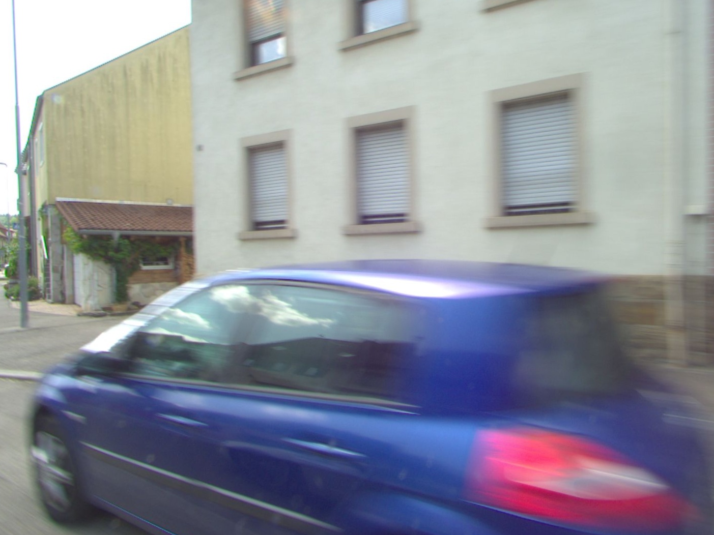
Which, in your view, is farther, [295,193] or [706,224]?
[295,193]

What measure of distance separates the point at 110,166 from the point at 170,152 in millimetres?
2117

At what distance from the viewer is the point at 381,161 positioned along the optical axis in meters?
8.09

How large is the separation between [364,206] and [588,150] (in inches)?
143

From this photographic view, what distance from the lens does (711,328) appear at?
5.30 m

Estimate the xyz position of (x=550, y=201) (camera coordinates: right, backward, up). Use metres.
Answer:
(2.63, -6.52, 0.86)

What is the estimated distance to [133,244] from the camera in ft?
47.3

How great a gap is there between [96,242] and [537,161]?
11.6 meters

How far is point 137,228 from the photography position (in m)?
14.1

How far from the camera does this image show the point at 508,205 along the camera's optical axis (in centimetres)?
689

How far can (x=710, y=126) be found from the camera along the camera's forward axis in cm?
533

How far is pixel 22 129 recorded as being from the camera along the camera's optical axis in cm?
1154

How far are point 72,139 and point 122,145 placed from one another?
155 cm

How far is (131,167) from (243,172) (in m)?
11.5

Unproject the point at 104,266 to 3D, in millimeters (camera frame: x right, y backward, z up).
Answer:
(-6677, -14090, 21)

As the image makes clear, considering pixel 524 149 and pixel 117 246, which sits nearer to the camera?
pixel 524 149

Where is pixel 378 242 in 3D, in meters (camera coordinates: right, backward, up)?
(0.37, -7.99, 0.38)

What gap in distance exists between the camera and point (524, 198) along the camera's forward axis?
675 cm

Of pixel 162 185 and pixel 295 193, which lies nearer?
pixel 295 193

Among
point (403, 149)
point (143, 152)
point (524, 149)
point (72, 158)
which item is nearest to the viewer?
point (524, 149)

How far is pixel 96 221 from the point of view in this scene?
47.3ft

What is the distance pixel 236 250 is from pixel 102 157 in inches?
458

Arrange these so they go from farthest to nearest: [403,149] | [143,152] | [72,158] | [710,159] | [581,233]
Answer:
[143,152] > [72,158] > [403,149] > [581,233] > [710,159]
